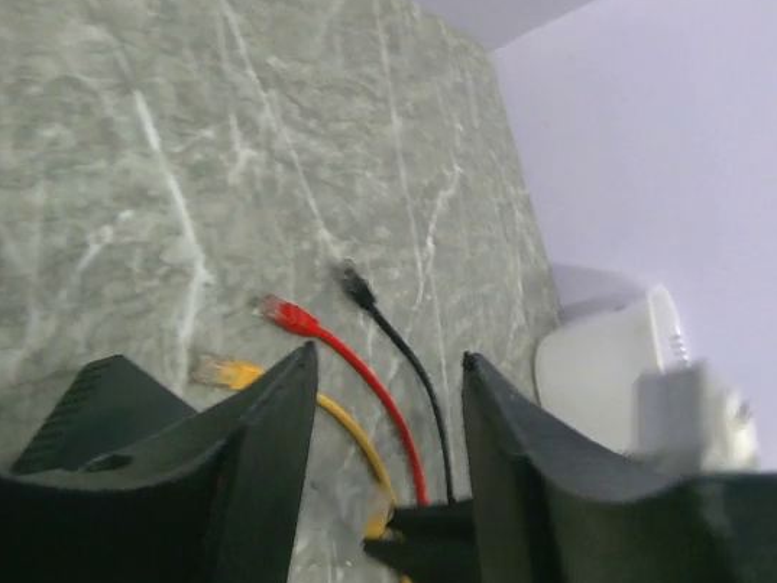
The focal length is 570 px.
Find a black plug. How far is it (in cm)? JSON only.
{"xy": [353, 284], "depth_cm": 39.9}
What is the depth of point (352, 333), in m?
0.39
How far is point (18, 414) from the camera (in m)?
0.20
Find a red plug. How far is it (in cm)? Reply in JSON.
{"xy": [290, 316], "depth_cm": 32.9}
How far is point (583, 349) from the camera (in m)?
0.64
